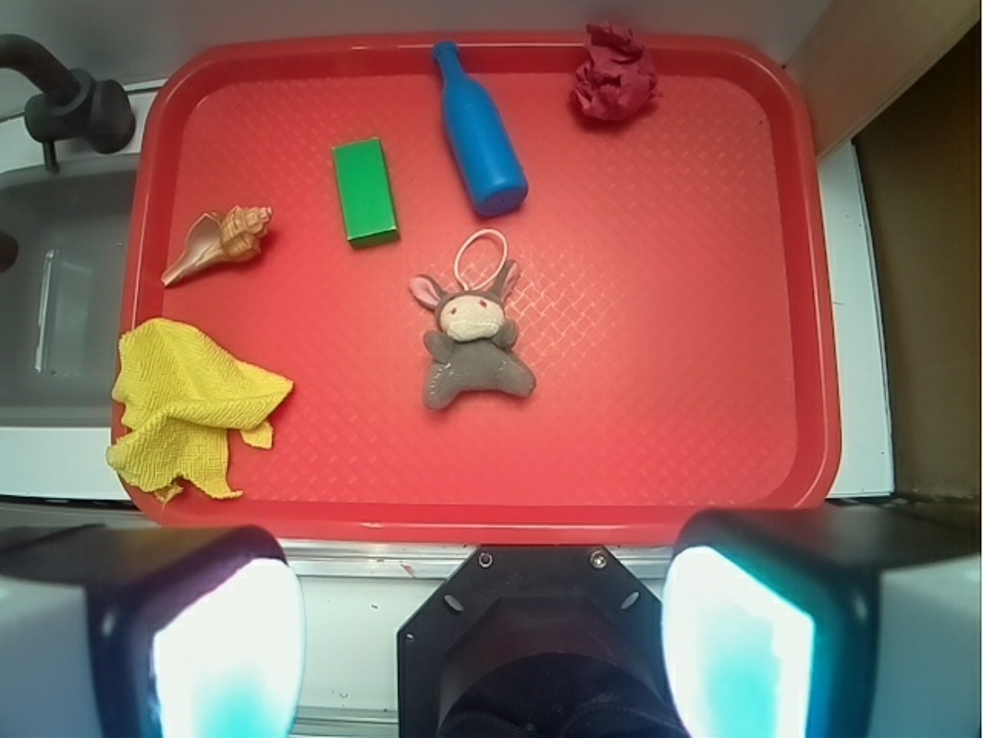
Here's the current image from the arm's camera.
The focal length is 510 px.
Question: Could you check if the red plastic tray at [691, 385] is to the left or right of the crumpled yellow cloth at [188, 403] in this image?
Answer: right

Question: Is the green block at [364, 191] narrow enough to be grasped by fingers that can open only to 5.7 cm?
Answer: yes

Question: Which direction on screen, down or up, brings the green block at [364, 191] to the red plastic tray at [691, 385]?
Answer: down

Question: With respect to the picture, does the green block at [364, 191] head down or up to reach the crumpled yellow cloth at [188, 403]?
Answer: down

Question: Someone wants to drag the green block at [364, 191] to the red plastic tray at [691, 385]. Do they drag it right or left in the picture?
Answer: right

